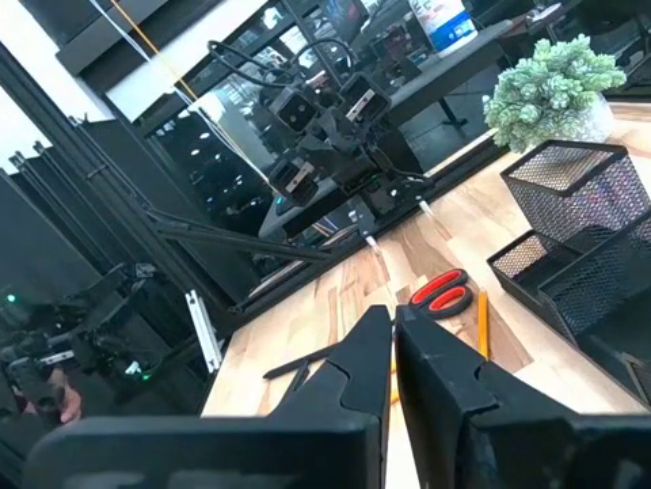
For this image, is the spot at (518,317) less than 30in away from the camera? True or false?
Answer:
True.
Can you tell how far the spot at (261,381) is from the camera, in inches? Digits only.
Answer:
21.1
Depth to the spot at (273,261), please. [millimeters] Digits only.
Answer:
870
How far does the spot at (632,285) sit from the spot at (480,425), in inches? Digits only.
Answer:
12.3
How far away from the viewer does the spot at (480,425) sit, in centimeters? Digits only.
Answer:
5.4
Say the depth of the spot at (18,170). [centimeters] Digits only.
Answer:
154.0
